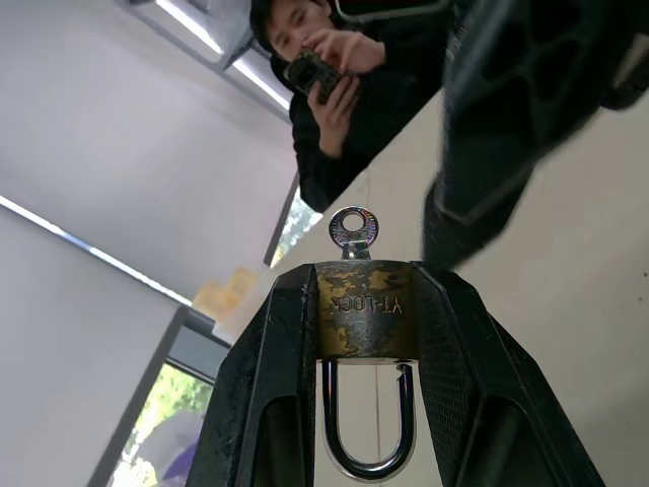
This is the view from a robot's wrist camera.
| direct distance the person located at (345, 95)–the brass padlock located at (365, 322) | 78.5 centimetres. |
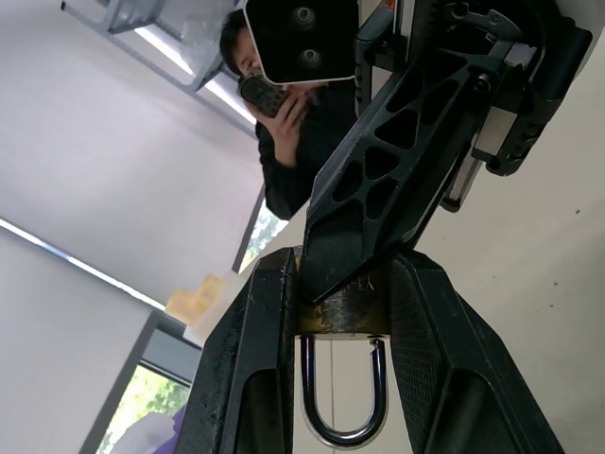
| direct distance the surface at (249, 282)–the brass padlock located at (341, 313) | 2.4 centimetres. |
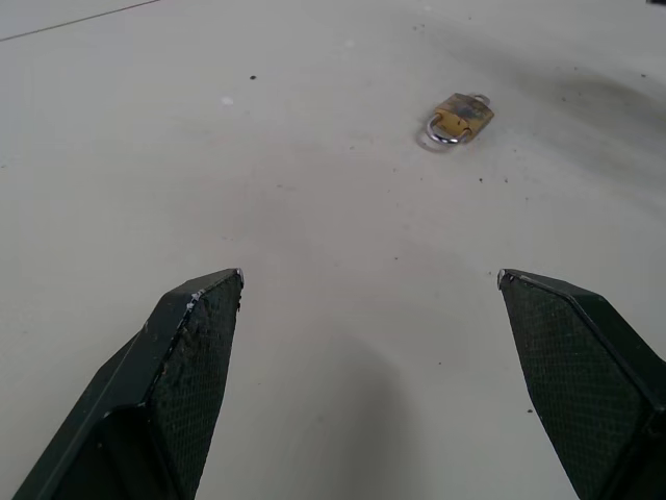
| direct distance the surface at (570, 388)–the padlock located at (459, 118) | 16.3 centimetres. |
